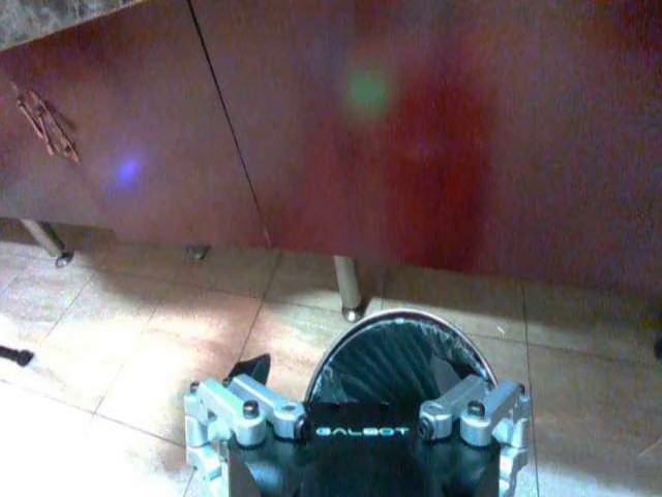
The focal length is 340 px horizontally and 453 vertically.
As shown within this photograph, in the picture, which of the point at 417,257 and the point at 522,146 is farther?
the point at 417,257

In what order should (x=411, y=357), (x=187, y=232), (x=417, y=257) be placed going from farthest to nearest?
1. (x=187, y=232)
2. (x=417, y=257)
3. (x=411, y=357)

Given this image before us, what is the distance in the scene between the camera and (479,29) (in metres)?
0.364

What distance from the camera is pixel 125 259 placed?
1.078 meters

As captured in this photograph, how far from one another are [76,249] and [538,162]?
1.365 m

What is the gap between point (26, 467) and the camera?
2.497ft

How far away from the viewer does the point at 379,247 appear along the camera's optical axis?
0.593 meters

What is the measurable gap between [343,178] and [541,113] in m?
0.268

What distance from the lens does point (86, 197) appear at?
764 millimetres

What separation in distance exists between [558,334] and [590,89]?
46.0 cm

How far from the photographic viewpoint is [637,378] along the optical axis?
62.9 centimetres

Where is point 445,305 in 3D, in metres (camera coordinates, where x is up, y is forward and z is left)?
(-0.087, 0.776, -0.257)

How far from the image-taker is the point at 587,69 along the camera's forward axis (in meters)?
0.357

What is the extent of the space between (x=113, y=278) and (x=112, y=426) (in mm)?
398

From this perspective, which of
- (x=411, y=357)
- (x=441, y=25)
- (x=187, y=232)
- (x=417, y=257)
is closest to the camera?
(x=441, y=25)

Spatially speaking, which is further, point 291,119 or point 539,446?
point 539,446

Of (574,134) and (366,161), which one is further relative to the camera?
(366,161)

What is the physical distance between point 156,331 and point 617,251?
981mm

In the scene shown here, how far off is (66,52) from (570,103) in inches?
28.85

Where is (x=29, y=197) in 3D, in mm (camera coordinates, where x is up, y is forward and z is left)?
(110, 844, 763)

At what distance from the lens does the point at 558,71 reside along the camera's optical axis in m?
0.365

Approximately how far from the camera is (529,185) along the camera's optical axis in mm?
450

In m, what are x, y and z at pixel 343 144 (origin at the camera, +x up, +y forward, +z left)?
(0.122, 0.495, -0.015)
